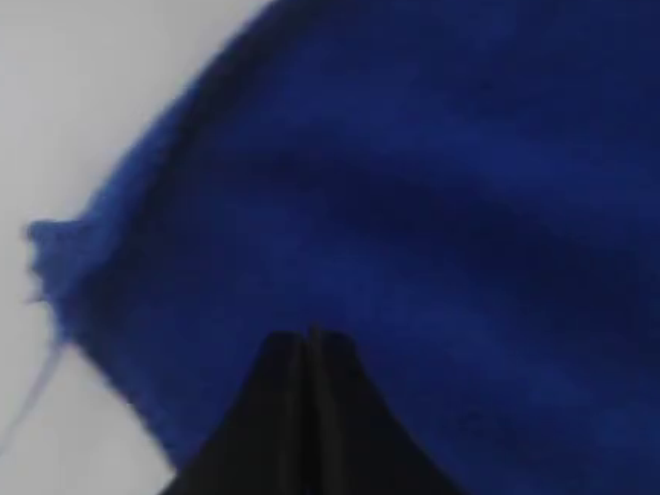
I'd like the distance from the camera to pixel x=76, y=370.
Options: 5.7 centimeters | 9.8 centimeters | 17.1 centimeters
17.1 centimeters
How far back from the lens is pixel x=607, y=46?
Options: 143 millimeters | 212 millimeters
143 millimeters
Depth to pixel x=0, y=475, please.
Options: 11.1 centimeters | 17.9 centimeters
17.9 centimeters
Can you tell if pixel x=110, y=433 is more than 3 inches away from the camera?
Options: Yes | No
Yes
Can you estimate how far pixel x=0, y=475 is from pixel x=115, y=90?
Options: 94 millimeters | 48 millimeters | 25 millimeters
94 millimeters
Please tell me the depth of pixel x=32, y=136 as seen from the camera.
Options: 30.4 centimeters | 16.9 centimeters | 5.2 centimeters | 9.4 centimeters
16.9 centimeters
